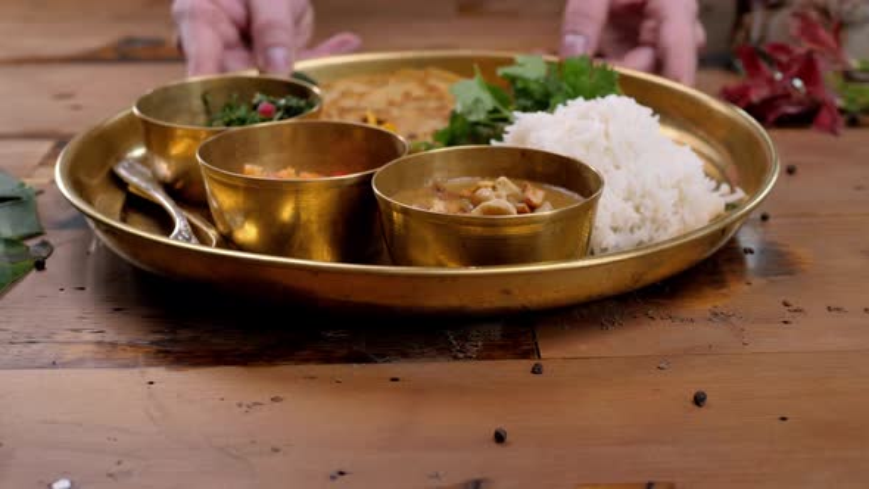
proximity winner the brass thali tray at pixel (427, 287) vs the flatbread ... brass thali tray
proximity winner the metal spoon vs the brass bowl at pixel (479, 229) ... brass bowl
true distance the flatbread at pixel (393, 100) to the brass thali tray at pixel (427, 287) (centimeters) ... 28
sensor-to-point (103, 301) distance (centimeters) ... 66
camera-to-point (469, 370) distance (centimeters) ... 60
range to point (312, 358) (centimeters) ... 61
range the brass bowl at pixel (479, 229) to the metal spoon at pixel (156, 195) (centimeters) ... 20
